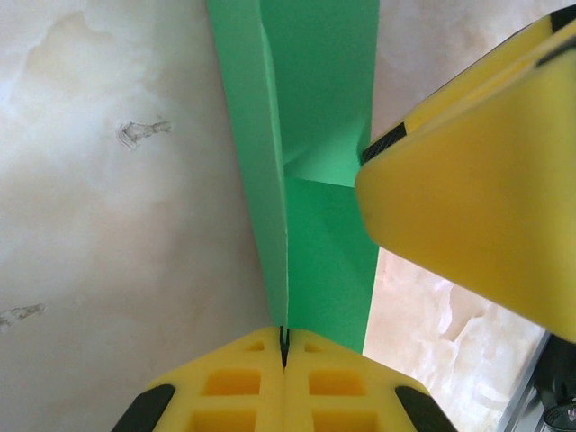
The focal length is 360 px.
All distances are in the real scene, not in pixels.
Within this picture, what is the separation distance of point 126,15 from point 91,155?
38mm

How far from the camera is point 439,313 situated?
0.531 ft

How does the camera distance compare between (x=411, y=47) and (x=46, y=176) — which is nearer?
(x=46, y=176)

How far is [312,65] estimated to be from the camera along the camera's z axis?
0.385 feet

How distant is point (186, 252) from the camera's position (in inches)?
3.95

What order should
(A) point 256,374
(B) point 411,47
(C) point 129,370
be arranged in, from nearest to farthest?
1. (A) point 256,374
2. (C) point 129,370
3. (B) point 411,47

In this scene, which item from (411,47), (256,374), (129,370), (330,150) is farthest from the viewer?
(411,47)

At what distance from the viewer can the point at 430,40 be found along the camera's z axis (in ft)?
0.517

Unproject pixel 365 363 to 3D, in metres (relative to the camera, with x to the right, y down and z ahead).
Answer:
(0.017, 0.030, 0.072)

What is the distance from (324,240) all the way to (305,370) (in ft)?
0.160

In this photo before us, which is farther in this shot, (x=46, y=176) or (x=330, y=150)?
(x=330, y=150)

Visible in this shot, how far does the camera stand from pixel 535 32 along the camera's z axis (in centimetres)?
9.4

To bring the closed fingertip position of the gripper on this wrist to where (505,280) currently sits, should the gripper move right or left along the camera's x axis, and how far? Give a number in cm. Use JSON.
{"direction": "right", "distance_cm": 3.1}

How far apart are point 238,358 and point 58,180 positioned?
0.059 meters

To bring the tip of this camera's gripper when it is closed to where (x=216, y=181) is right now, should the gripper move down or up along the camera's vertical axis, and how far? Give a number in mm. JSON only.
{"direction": "up", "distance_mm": 45}

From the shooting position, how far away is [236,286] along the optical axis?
0.108 meters

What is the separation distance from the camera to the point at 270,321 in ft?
0.376

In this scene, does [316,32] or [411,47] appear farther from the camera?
[411,47]

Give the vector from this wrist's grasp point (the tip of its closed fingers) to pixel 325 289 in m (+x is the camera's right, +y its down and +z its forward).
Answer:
(0.013, -0.012, 0.018)

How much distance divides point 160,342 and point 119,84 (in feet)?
0.228

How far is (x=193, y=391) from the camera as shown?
6.2 centimetres

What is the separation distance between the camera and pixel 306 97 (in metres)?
0.115

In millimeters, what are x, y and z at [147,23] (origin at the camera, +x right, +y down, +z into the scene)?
(-36, -52, 94)

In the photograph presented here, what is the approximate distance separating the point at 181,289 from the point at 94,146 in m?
0.044

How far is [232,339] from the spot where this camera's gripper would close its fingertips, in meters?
0.021

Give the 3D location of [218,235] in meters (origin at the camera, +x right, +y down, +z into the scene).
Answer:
(-0.019, 0.005, 0.105)
